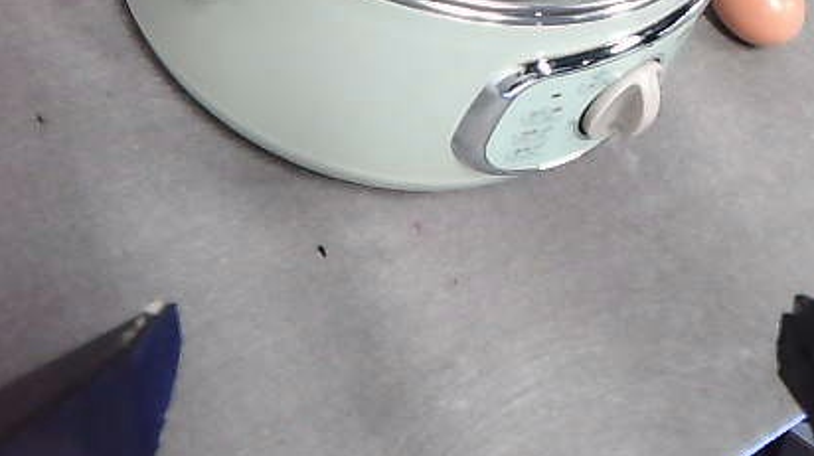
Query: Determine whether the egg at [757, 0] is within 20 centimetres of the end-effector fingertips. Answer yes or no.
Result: no
